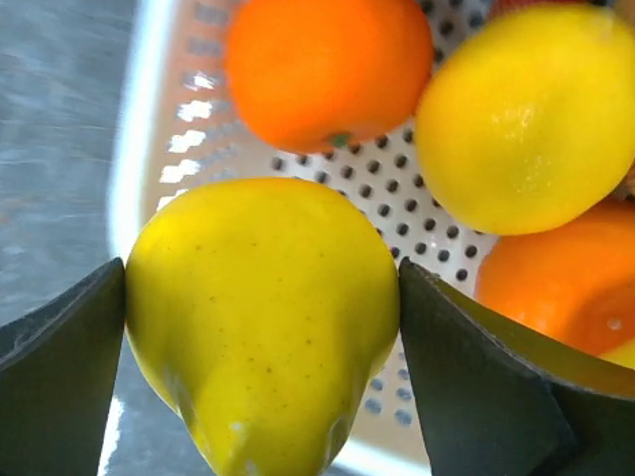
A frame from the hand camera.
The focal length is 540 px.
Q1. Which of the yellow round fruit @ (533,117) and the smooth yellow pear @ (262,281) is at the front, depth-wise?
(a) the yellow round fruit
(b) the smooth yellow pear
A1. b

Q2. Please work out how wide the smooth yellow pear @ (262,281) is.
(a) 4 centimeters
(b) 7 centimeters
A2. b

